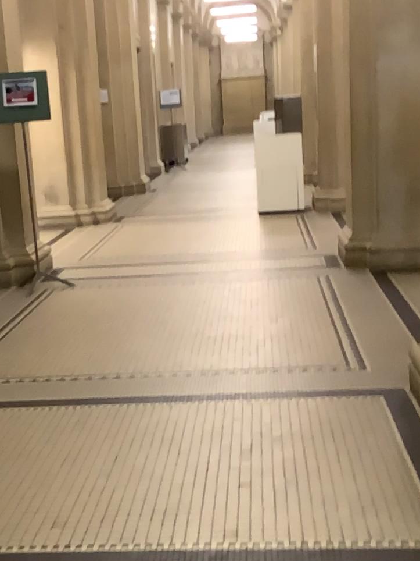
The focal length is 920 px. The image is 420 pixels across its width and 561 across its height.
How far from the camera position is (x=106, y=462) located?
3.88m

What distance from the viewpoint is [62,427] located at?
4.33 m

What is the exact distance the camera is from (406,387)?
15.1 feet

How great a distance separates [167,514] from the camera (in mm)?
3358

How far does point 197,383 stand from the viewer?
16.0 ft
